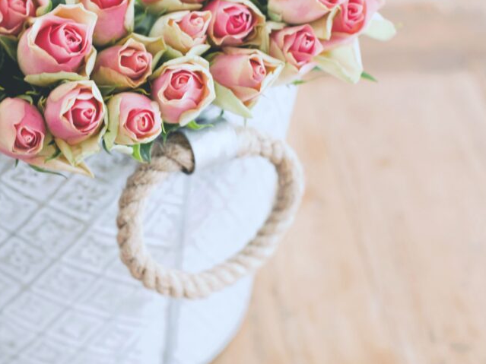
Input: The braided rope loop is it farther from camera than the surface at (391, 324)?
Output: no
Input: Need to know if the surface at (346, 288) is further from the camera than the surface at (35, 39).
Output: yes
Input: Give me the depth of the surface at (342, 255). No need to be exact.
Output: about 98 cm
Input: what is distance between the braided rope loop at (233, 264) and the surface at (342, 255)
No need to be exact.
Output: about 27 cm
Input: Could you work out the distance between the surface at (346, 288) and the surface at (35, 39)? No need to be exact.
Output: about 43 cm
